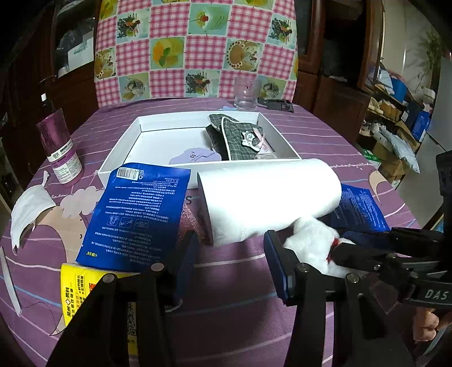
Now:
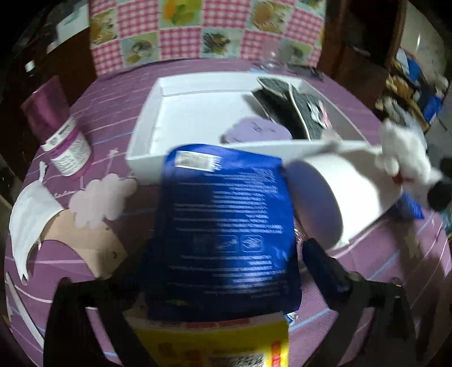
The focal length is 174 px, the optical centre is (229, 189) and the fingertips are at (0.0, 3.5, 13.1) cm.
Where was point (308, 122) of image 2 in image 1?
[233, 147]
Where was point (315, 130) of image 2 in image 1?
[241, 153]
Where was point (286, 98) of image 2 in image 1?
[219, 128]
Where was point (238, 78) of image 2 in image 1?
[202, 116]
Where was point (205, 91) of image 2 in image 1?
[174, 128]
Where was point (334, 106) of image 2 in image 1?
[279, 133]
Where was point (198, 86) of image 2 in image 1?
[169, 124]
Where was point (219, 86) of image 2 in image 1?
[186, 123]
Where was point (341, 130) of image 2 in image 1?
[278, 153]
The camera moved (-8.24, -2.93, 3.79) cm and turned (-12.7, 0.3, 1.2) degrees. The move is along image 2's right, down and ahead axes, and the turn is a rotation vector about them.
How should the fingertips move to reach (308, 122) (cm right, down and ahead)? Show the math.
In image 1: (233, 147)
Lens distortion: too large to triangulate
Depth ≈ 16.3 cm
Right of the camera ≈ 8.5 cm
Down from the camera ≈ -7.1 cm
From the fingertips = (right, down, depth) - fingertips = (8.5, -7.1, 16.3) - (0.0, 3.5, 13.1) = (8.5, -10.6, 3.2) cm
If I closed now, would that point be between the fingertips? no
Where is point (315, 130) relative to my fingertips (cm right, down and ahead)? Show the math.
In image 1: (241, 153)
Lens distortion: too large to triangulate
Depth ≈ 16.8 cm
Right of the camera ≈ 9.5 cm
Down from the camera ≈ -6.6 cm
From the fingertips = (right, down, depth) - fingertips = (9.5, -6.6, 16.8) - (0.0, 3.5, 13.1) = (9.5, -10.1, 3.7) cm
If I closed now, would that point be between the fingertips? no
